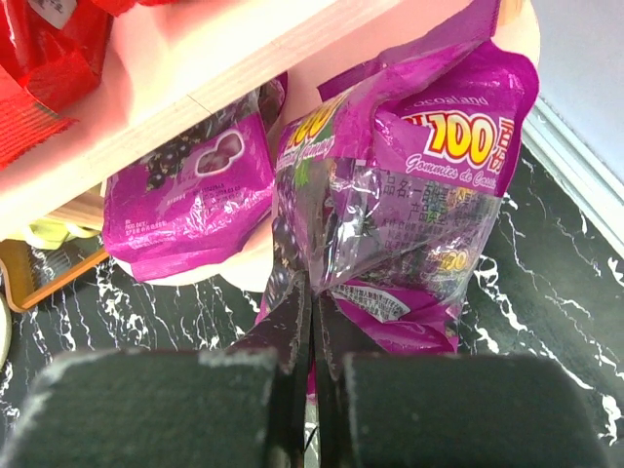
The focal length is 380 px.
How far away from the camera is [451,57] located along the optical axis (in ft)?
0.421

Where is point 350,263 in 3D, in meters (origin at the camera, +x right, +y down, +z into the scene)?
(0.011, 0.008, 0.127)

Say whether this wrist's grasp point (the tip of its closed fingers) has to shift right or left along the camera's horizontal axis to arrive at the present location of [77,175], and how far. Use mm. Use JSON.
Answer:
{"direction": "left", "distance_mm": 90}

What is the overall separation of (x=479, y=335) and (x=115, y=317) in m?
0.521

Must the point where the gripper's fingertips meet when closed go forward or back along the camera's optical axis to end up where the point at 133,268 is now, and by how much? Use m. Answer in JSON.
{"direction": "forward", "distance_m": 0.124}

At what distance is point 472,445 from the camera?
1.15 inches

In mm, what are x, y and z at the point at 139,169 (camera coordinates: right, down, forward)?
(-124, -49, 267)

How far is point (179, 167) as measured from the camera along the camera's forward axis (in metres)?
0.255

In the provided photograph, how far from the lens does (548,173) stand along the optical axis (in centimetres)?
41.0

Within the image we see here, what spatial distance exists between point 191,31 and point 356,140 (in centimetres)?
6.8

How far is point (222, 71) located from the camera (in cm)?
12.4

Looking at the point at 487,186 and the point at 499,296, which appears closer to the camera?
the point at 487,186

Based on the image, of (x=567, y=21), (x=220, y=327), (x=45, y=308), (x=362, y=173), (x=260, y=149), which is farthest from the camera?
(x=45, y=308)

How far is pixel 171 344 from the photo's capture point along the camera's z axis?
0.544 metres

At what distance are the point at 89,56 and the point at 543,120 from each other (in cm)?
44.7

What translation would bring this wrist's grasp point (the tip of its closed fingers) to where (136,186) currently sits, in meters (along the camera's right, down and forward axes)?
(-0.122, -0.055, 0.113)

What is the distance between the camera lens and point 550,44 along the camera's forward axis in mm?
363

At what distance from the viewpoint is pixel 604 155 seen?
15.38 inches

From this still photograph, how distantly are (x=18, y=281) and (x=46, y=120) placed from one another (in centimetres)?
69.9

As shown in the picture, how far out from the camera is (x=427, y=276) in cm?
13.5

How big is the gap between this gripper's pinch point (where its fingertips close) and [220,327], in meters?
0.405

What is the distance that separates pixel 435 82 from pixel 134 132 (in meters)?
0.107

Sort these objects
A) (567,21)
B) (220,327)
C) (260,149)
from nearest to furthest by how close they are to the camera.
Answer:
1. (260,149)
2. (567,21)
3. (220,327)

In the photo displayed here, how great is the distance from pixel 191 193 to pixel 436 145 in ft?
0.553

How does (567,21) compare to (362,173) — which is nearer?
(362,173)

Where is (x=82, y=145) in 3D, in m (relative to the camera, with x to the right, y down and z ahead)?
(-0.086, -0.034, 0.140)

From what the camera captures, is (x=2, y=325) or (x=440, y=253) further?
(x=2, y=325)
